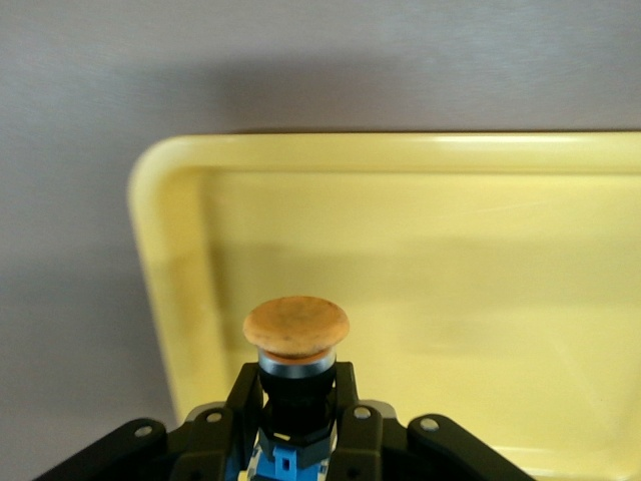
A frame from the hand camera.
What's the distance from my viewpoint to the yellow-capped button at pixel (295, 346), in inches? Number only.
5.0
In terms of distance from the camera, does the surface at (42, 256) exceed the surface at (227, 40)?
Yes
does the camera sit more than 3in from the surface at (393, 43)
Yes
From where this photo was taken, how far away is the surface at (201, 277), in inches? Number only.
9.4
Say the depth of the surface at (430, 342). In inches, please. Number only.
9.5
